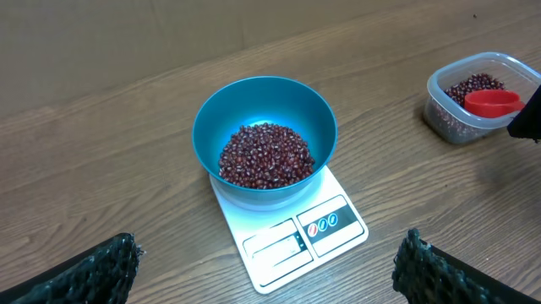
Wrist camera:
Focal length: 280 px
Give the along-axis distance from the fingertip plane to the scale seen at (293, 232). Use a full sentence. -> Projected onto the approach axis, the distance from the fingertips to the scale seen at (293, 232) comes to 18.4cm.
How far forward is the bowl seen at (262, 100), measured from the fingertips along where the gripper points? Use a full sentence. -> Measured along the approach axis, the fingertips are short of the bowl seen at (262, 100) by 30.5cm.
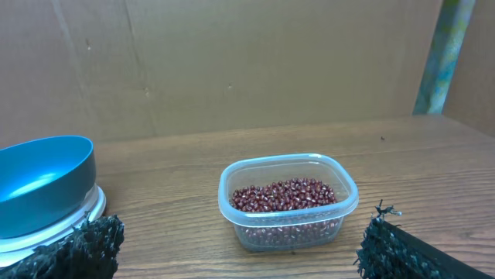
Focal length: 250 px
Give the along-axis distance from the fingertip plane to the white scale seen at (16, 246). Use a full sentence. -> Projected onto the approach axis, the distance from the fingertips to the white scale seen at (16, 246) comes to 13.6cm.
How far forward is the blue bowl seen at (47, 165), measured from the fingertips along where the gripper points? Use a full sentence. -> Measured along the approach axis, the fingertips are short of the blue bowl seen at (47, 165) by 26.4cm.
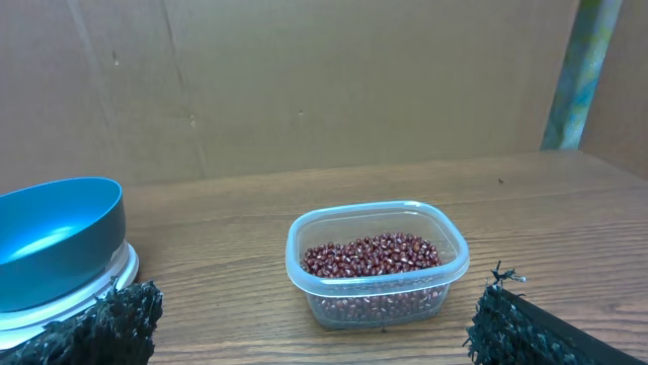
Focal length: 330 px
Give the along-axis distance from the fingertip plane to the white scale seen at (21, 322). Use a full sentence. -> Projected onto the approach axis, the distance from the fingertips to the white scale seen at (21, 322) comes to 13.6cm.
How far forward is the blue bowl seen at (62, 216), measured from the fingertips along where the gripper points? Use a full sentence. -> Measured along the approach axis, the fingertips are short of the blue bowl seen at (62, 216) by 26.4cm.
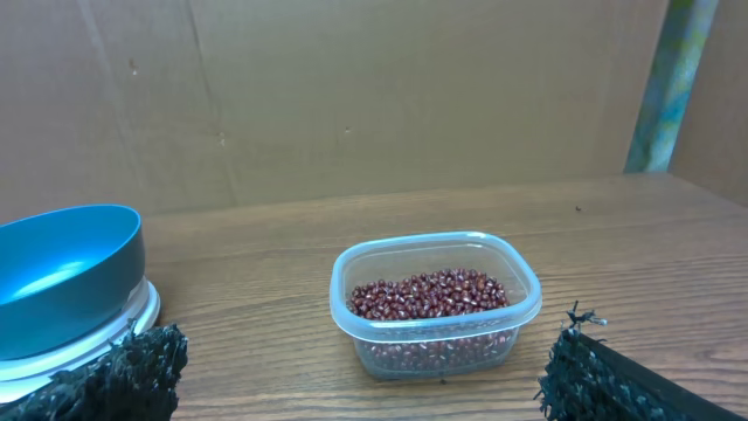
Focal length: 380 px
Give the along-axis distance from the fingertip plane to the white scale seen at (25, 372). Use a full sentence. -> Projected onto the approach axis, the distance from the fingertips to the white scale seen at (25, 372) comes to 13.6cm.
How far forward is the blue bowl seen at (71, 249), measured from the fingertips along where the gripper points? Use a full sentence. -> Measured along the approach axis, the fingertips are short of the blue bowl seen at (71, 249) by 26.4cm.
